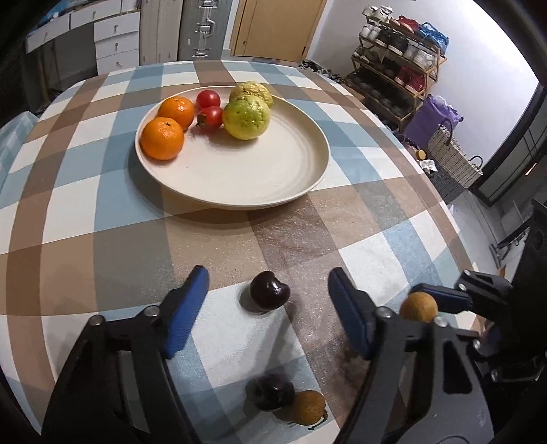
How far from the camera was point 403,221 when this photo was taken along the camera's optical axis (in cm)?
22.2

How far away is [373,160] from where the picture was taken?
0.914 feet

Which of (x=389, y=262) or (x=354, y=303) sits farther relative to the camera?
(x=389, y=262)

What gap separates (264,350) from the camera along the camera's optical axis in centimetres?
11.8

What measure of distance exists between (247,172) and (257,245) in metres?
0.073

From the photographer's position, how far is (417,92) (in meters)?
0.993

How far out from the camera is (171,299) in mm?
79

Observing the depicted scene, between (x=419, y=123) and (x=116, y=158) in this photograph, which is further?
(x=419, y=123)

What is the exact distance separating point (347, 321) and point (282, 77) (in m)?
0.459

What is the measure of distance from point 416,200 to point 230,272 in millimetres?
278

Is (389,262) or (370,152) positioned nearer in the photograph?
(389,262)

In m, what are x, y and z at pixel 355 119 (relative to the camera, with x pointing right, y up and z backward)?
(0.168, 0.182, -0.351)

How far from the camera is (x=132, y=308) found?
109 millimetres

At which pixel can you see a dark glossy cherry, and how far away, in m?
[270, 295], 0.122 m

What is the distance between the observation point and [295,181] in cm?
20.0

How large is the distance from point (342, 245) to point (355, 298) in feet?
0.328

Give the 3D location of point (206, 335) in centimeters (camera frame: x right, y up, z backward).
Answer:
(-3.9, -7.8, -11.5)

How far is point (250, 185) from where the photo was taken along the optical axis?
18.7 cm
